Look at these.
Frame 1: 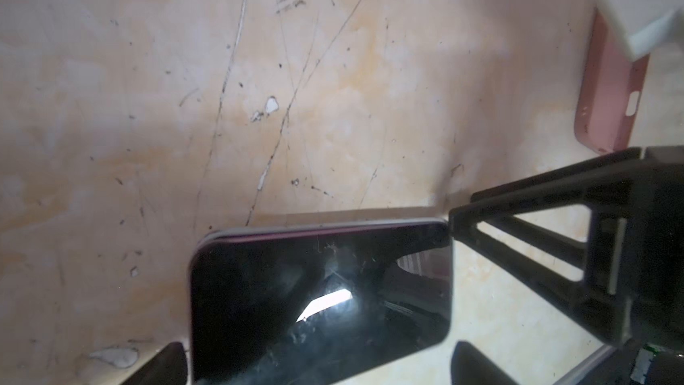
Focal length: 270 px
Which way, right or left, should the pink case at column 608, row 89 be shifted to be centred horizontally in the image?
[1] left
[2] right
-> [1] left
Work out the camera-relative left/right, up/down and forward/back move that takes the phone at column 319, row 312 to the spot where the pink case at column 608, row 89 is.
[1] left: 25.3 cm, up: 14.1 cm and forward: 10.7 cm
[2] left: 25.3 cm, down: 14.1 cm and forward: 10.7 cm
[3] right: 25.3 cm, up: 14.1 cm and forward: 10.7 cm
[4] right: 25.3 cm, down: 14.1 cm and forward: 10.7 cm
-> [3] right: 25.3 cm, up: 14.1 cm and forward: 10.7 cm
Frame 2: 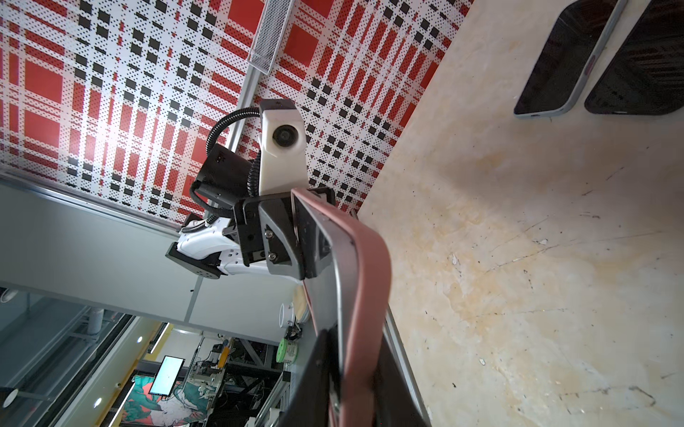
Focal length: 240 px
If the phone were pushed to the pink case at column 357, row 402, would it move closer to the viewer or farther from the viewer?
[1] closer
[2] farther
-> [1] closer
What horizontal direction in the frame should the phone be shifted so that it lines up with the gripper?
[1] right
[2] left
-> [2] left
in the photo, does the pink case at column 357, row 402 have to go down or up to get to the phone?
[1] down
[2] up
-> [2] up
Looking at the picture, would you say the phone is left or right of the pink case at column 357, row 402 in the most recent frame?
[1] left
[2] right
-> [2] right
